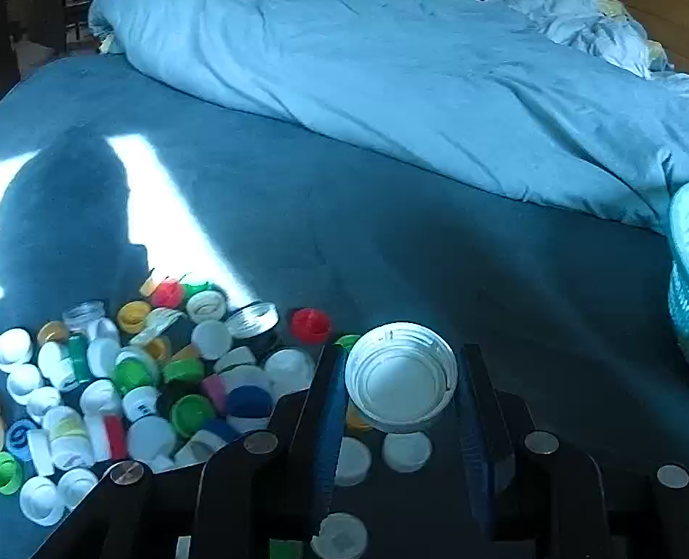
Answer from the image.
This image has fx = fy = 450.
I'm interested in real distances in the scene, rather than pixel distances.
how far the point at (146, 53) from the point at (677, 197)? 37.0 inches
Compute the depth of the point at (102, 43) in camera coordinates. 38.0 inches
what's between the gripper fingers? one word Cap
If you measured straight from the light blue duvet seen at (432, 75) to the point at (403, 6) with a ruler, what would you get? 18.8 inches
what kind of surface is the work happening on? It's a bed covered with a dark blue sheet.
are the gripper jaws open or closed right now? They're partly open, with the jaws spread apart.
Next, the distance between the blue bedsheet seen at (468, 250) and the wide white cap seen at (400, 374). 15.0 inches
